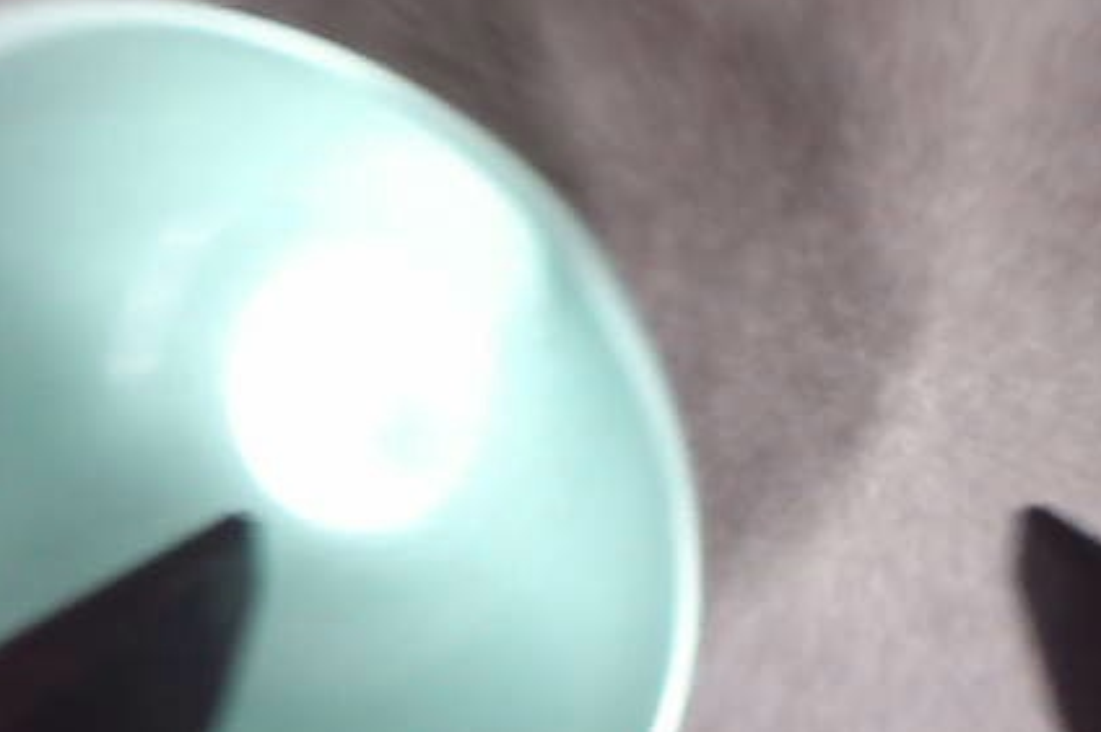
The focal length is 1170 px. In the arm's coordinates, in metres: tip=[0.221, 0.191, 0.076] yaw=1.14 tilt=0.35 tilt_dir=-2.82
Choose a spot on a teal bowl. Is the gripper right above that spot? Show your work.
Teal bowl: pixel (151, 268)
Going straight down, the gripper lands at: (726, 425)
Gap right in the image: about -0.086 m
Gap up in the image: about 0.022 m
Image right, in the arm's axes = (cos(yaw), sin(yaw)) = (cos(1.14), sin(1.14)) = (0.418, 0.909)
Image up, in the arm's axes = (-sin(yaw), cos(yaw)) = (-0.909, 0.418)
Move = gap right * image right + gap up * image up = -0.086 * (0.418, 0.909) + 0.022 * (-0.909, 0.418) = (-0.056, -0.069) m
Target = tip + move = (0.221, 0.191) + (-0.056, -0.069) = (0.165, 0.122) m
Distance to move = sqrt((-0.056)^2 + (-0.069)^2) = 0.089 m
Lined up (within 0.02 m)? 0.089 >= 0.02, so no
